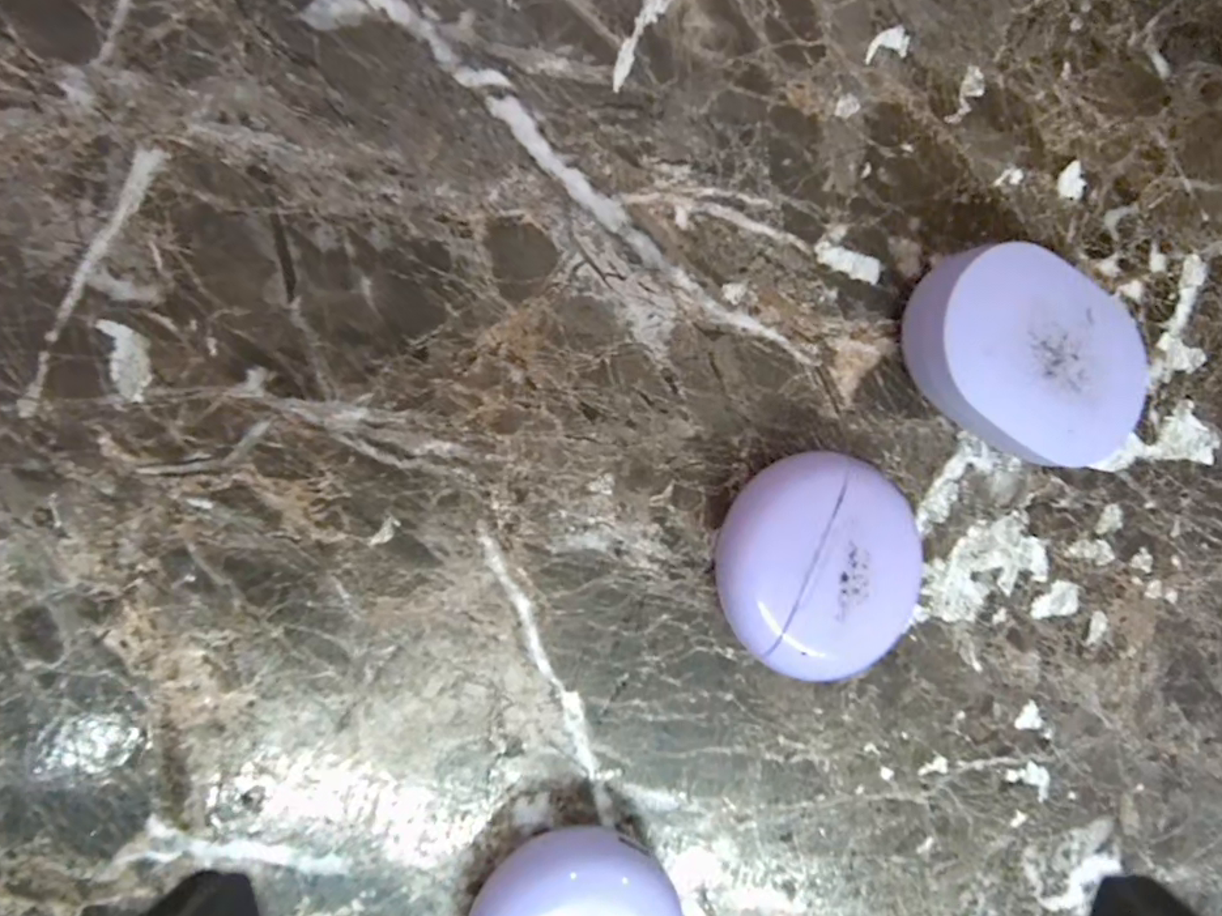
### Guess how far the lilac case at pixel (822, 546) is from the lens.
I'd say 0.195 m.

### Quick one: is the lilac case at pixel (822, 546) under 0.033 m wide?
no

